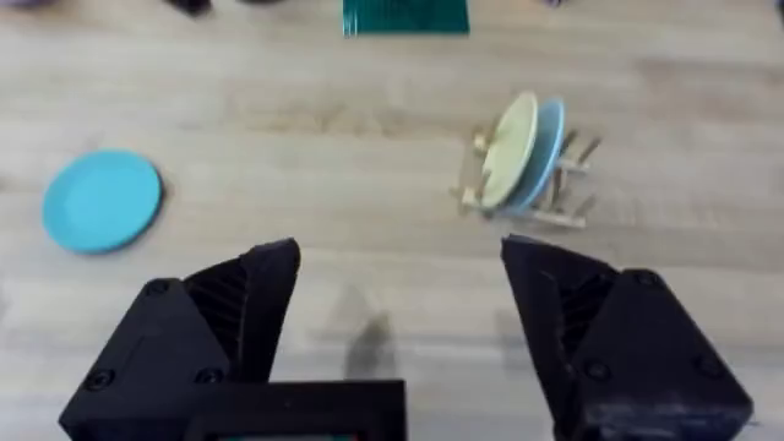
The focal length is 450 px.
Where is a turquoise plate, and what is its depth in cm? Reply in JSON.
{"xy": [103, 199], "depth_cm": 46.0}
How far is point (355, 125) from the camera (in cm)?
51.1
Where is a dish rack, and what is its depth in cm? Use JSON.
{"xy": [550, 202], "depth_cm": 48.3}
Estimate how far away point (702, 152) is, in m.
0.516
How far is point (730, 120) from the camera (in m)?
0.535
